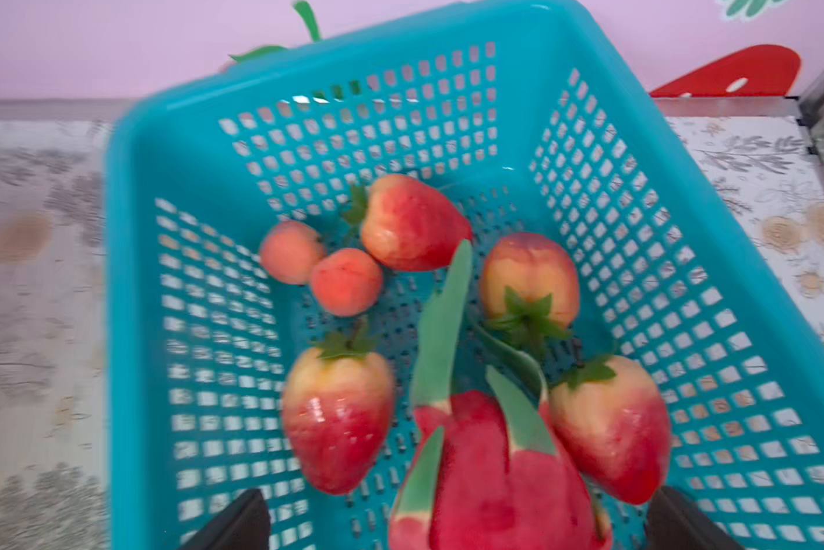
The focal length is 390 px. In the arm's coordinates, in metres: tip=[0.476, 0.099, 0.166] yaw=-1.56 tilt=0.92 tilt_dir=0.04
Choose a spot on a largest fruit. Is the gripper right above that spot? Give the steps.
Largest fruit: at (497, 535)
Spot straight below the gripper: (459, 504)
Gap right in the picture ≈ 0.014 m
Gap up in the picture ≈ -0.009 m
Picture right, in the arm's axes = (cos(yaw), sin(yaw)) = (cos(-1.56), sin(-1.56)) = (0.011, -1.000)
Picture up, in the arm's axes = (-sin(yaw), cos(yaw)) = (1.000, 0.011)
Move = gap right · picture right + gap up · picture up = 0.014 · (0.011, -1.000) + (-0.009) · (1.000, 0.011) = (-0.009, -0.014) m
New position = tip + move = (0.476, 0.099) + (-0.009, -0.014) = (0.467, 0.085) m
Distance to move = √((-0.009)² + (-0.014)²) = 0.017 m
Lined up (within 0.02 m)? 0.017 < 0.02, so yes
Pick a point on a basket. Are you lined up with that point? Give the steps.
Basket: at (490, 97)
Spot straight below the gripper: (459, 504)
Gap right in the picture ≈ 0.021 m
Gap up in the picture ≈ 0.226 m
Picture right, in the arm's axes = (cos(yaw), sin(yaw)) = (cos(-1.56), sin(-1.56)) = (0.011, -1.000)
Picture up, in the arm's axes = (-sin(yaw), cos(yaw)) = (1.000, 0.011)
Move = gap right · picture right + gap up · picture up = 0.021 · (0.011, -1.000) + 0.226 · (1.000, 0.011) = (0.226, -0.019) m
New position = tip + move = (0.476, 0.099) + (0.226, -0.019) = (0.702, 0.080) m
Distance to move = √(0.226² + (-0.019)²) = 0.227 m
Lined up (within 0.02 m)? 0.227 ≥ 0.02, so no
